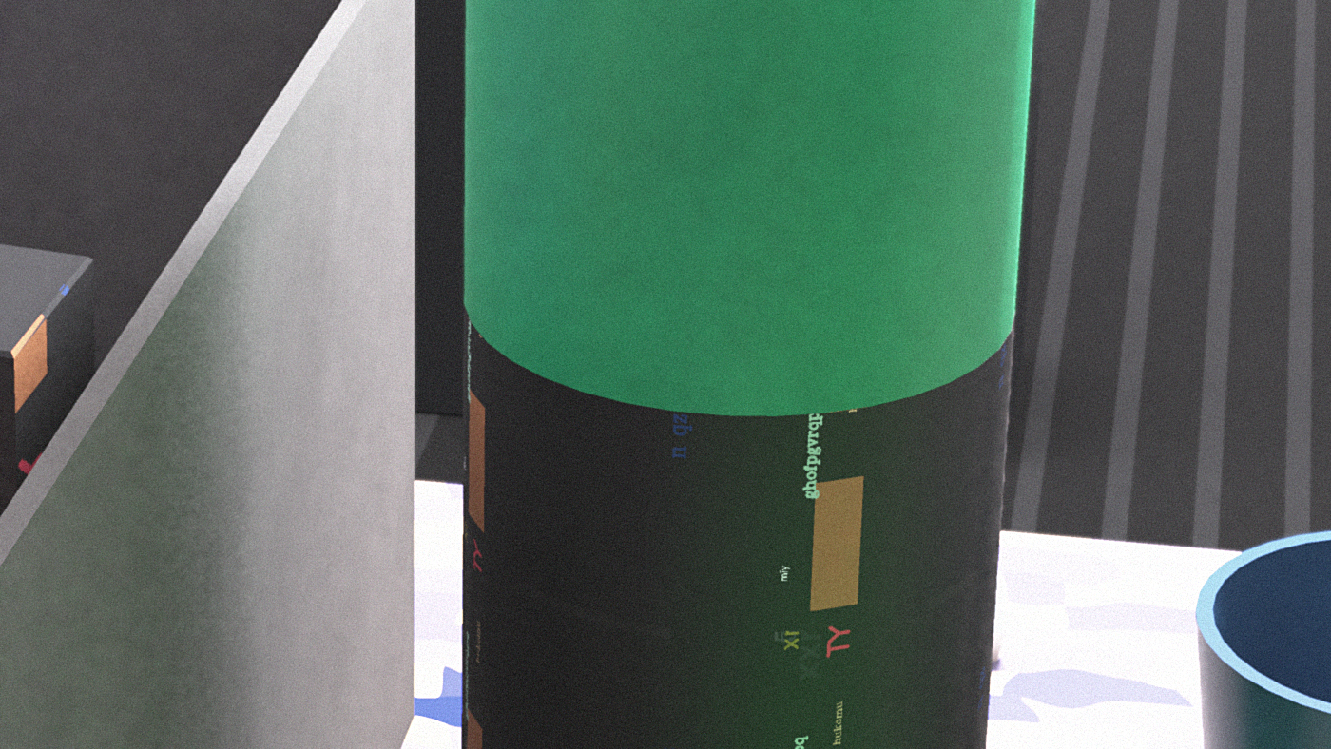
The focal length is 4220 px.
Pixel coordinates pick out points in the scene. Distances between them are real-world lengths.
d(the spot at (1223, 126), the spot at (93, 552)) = 109 in
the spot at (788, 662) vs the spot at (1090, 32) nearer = the spot at (788, 662)
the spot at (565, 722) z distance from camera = 26 in
